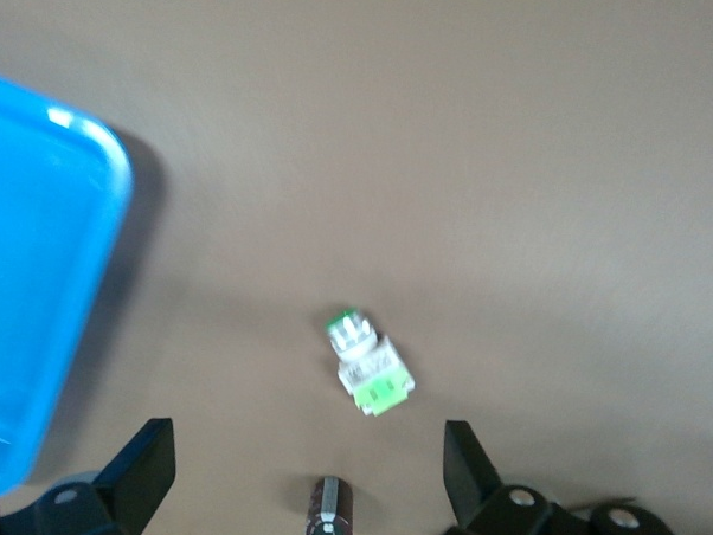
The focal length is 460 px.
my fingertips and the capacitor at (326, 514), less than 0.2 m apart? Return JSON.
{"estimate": true}
